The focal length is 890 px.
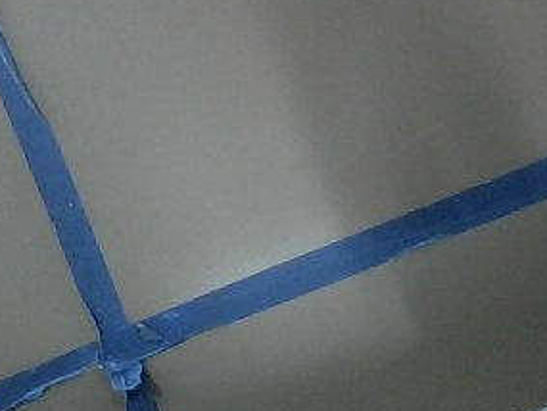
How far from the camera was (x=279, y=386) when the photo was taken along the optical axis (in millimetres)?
243

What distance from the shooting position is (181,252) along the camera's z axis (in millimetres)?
246

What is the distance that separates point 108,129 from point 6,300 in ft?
0.186

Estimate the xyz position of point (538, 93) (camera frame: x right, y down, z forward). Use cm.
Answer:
(6.8, -2.9, 22.8)

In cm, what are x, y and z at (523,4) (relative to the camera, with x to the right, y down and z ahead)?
(6.4, -5.1, 22.8)

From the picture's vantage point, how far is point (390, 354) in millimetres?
238

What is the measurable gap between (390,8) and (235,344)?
0.325 ft

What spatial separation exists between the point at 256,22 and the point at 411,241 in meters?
0.071

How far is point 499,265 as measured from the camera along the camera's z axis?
232 mm

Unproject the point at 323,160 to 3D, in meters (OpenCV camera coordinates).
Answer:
(0.013, -0.012, 0.238)

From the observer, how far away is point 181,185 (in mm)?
245

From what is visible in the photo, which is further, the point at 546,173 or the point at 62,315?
the point at 62,315

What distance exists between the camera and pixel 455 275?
9.20 inches

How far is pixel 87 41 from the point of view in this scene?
247 mm

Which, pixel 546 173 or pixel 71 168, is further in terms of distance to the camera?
pixel 71 168

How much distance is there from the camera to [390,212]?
0.774 ft

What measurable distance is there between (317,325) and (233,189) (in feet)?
0.142

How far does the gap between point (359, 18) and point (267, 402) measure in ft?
0.348

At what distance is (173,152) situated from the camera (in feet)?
0.802

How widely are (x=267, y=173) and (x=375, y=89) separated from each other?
0.119 ft
